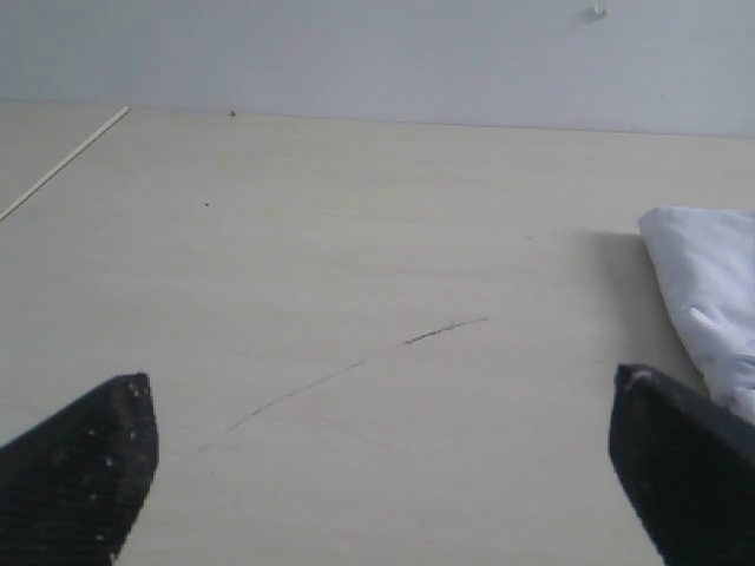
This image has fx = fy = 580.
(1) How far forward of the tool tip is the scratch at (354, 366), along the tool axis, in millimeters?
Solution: 213 mm
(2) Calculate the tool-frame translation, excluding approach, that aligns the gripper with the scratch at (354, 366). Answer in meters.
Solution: left by 0.015 m, then down by 0.118 m
